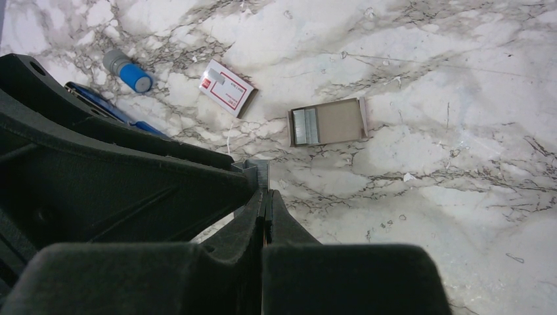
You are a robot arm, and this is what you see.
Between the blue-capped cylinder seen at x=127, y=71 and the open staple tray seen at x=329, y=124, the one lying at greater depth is the blue-capped cylinder.
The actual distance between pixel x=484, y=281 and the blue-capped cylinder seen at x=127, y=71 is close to 0.441 meters.
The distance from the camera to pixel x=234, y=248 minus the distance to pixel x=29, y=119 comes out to -0.022 meters.
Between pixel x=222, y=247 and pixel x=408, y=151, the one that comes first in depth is pixel x=222, y=247.
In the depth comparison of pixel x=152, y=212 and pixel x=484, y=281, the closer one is pixel x=152, y=212.
